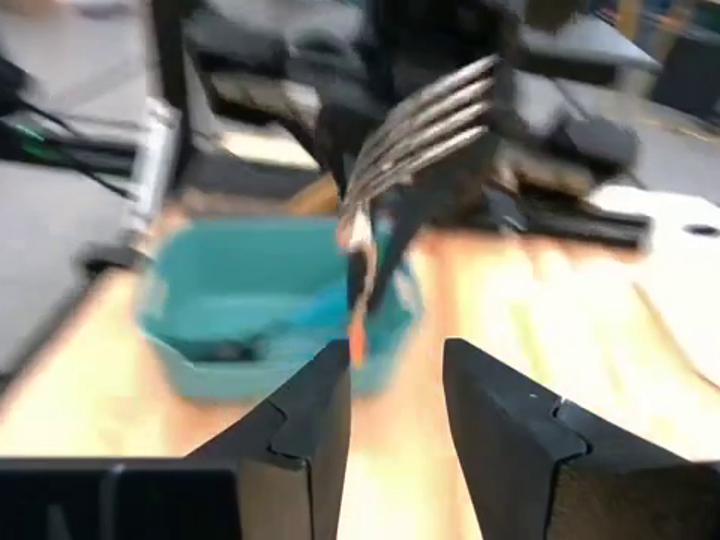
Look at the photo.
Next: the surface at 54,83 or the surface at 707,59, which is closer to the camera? surface at 54,83
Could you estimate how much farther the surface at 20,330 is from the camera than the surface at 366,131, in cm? 126.2
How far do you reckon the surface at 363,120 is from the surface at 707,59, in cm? 457.4
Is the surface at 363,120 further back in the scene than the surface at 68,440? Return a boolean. False
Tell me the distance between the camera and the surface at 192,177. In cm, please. 60.1
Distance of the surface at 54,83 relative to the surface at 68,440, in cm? 340.8
